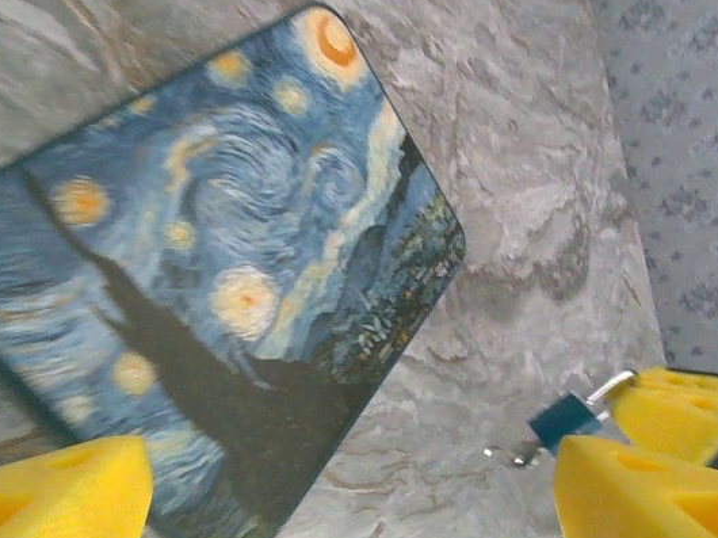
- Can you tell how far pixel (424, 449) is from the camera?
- 32.5 cm
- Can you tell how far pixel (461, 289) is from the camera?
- 37.5 cm
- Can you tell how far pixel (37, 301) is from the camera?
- 12.3 cm
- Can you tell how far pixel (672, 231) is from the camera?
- 62.4 cm
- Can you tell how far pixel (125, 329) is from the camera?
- 13.6 cm
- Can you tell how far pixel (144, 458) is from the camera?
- 9.2 cm
